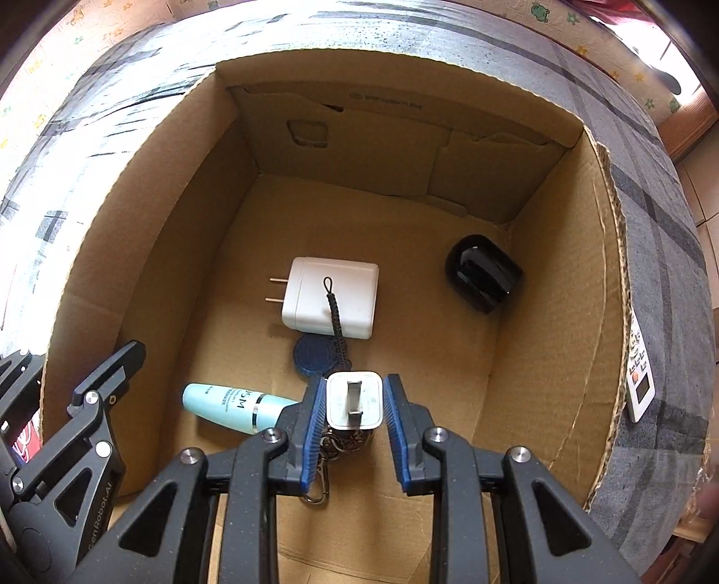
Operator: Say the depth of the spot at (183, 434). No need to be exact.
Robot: Looks like 16 centimetres.
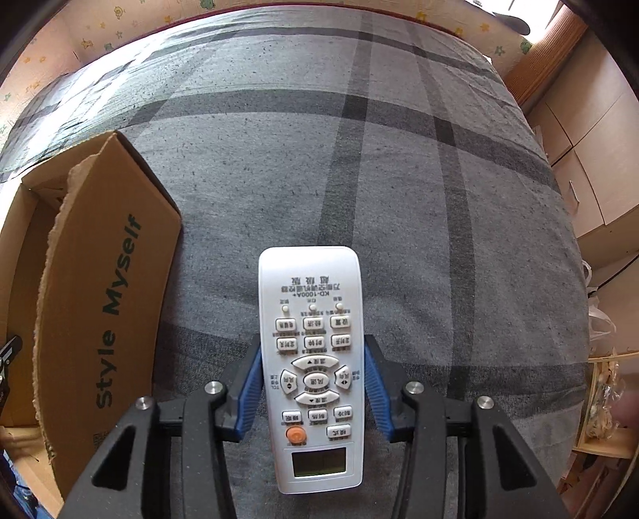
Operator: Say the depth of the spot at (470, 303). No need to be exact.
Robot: Looks like 18 centimetres.
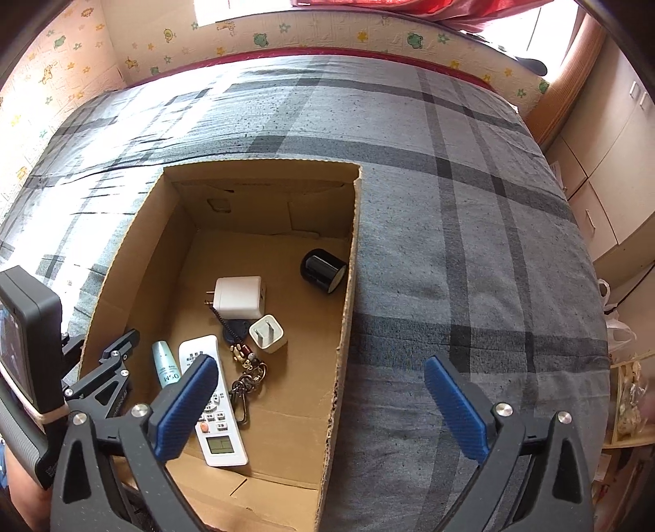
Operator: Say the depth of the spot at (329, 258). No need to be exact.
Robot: Looks like 25 centimetres.
